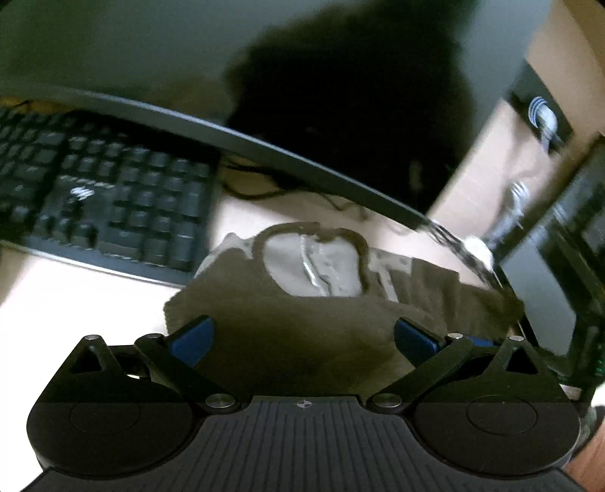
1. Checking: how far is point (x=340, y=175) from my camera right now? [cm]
about 22.1 centimeters
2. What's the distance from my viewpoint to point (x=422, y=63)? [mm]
about 166 millimeters
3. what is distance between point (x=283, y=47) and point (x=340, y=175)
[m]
about 0.109 meters
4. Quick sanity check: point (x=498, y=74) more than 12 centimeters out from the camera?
yes
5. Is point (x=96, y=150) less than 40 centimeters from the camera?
yes
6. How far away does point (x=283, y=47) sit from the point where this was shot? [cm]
about 15.6 centimeters
